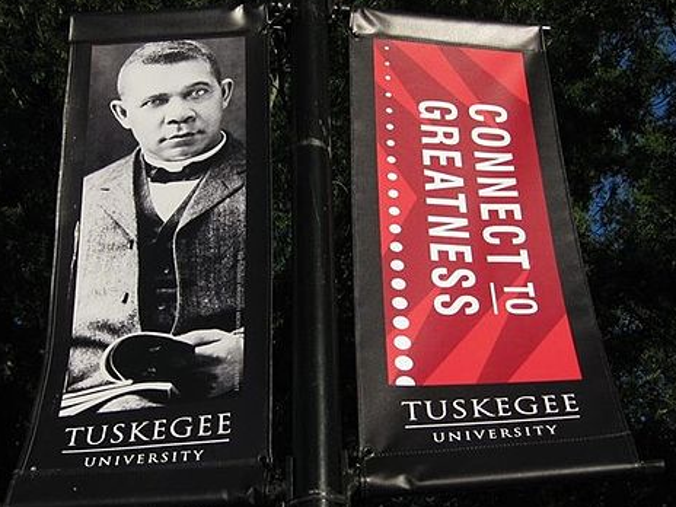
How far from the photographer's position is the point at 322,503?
3568 millimetres

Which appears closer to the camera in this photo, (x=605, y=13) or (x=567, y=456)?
(x=567, y=456)

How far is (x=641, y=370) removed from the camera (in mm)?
17508

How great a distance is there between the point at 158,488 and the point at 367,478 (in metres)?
0.67

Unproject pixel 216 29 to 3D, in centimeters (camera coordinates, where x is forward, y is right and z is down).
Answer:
(483, -51, -93)

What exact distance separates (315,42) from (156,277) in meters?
1.18

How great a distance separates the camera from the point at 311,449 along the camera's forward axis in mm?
3654

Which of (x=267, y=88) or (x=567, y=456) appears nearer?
(x=567, y=456)

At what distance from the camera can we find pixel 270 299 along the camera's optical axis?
4128 millimetres

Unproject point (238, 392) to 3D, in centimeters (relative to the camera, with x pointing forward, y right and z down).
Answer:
(386, -33, 46)

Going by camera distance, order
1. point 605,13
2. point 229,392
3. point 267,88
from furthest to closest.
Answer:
point 605,13 > point 267,88 > point 229,392

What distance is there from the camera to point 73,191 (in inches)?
175

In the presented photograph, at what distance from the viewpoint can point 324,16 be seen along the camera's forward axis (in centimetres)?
474

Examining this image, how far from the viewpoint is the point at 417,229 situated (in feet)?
14.3

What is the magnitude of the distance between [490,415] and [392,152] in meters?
1.16

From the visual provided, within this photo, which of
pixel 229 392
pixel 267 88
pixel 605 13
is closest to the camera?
pixel 229 392

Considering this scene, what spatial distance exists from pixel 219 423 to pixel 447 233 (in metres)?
1.18

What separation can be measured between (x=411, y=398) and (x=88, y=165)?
1.60 m

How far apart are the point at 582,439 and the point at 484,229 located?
0.91 m

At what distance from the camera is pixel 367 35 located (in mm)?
4884

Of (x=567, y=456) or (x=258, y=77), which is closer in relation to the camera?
(x=567, y=456)

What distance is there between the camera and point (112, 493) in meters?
3.67

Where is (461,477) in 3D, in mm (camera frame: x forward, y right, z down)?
(3725, 396, 719)
